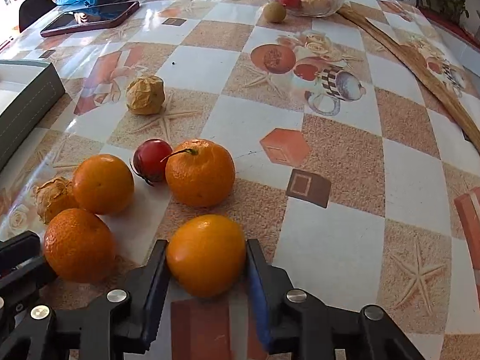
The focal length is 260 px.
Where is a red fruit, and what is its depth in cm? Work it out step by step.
Location: (149, 162)
Edge pixels: (145, 181), (156, 139)
Span in the image = √((156 − 145)² + (181 − 139)²) = 43 px
True span ≈ 2.4 cm
Distance = focal length × true span ÷ span in the image = 260 × 2.4 ÷ 43 = 14.5 cm
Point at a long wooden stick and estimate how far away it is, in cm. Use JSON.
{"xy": [402, 52], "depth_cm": 20.9}
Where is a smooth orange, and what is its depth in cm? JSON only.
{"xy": [102, 181], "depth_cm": 12.1}
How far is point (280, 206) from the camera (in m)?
0.14
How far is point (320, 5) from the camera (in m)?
0.23
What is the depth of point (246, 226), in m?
0.14
